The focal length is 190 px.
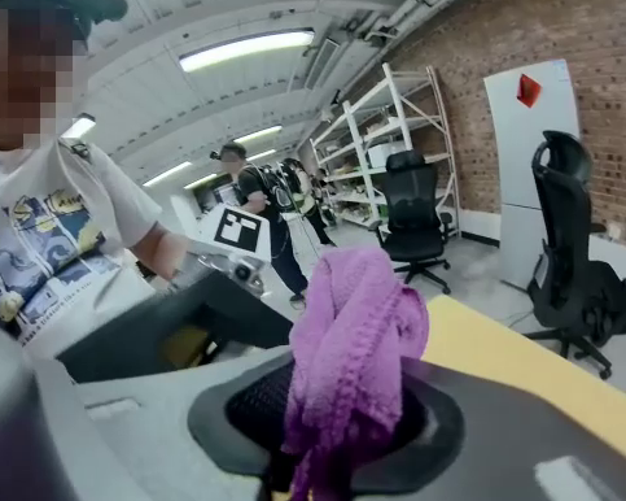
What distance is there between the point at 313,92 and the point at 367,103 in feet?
6.482

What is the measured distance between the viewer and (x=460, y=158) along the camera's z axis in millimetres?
1565

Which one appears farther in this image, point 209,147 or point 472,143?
point 209,147

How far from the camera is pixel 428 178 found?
1354mm

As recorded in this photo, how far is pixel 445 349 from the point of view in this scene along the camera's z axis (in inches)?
13.76

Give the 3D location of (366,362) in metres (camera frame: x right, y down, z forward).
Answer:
(0.018, 0.039, 0.061)

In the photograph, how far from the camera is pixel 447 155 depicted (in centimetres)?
159.4

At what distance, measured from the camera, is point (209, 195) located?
15.499 ft

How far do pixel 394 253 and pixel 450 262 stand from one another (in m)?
0.747

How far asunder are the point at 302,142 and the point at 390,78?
4.356 metres

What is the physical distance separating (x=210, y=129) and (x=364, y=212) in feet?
10.880

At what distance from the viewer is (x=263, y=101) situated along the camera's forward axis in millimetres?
2999

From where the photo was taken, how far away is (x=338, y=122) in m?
2.419

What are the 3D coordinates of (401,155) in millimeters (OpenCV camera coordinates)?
(716, -793, 1443)

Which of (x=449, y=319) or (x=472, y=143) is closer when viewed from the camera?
(x=449, y=319)

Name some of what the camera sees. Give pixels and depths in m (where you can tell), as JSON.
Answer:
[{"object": "person", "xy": [252, 207]}, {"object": "cloth", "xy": [354, 348], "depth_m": 0.063}]

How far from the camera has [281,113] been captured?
3815 mm

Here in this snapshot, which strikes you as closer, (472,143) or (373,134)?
(472,143)
